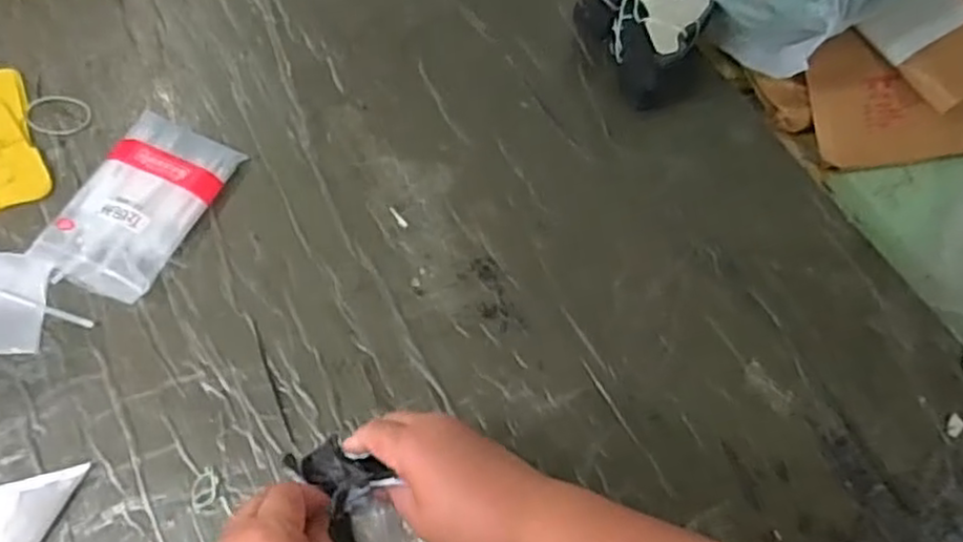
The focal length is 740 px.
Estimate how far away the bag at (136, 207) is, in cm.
67.7
